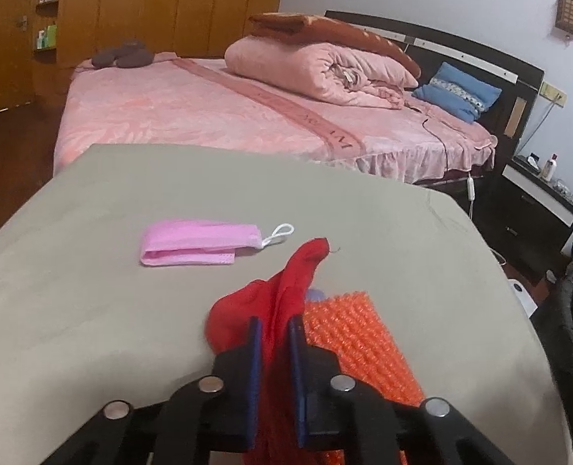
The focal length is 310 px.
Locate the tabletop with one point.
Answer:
(74, 305)

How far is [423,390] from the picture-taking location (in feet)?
0.562

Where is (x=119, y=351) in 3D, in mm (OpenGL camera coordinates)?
(-101, -71, -156)

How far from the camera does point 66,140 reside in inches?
19.71

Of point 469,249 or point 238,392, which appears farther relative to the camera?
point 469,249

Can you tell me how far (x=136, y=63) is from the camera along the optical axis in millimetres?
1278

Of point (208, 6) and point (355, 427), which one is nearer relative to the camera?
point (355, 427)

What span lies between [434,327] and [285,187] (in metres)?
0.219

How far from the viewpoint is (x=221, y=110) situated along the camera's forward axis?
753mm

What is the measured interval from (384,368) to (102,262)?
0.687ft

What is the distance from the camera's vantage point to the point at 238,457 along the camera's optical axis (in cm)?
12.4

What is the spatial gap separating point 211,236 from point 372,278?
0.447 feet

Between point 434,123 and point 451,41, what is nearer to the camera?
point 434,123

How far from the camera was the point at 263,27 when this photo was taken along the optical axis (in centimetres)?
106.2

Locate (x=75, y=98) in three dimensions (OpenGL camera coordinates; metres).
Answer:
(-0.671, 0.442, -0.749)

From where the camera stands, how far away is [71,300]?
0.569 ft

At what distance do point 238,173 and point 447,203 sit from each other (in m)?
0.307

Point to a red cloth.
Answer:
(275, 305)

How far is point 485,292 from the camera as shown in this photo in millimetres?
268
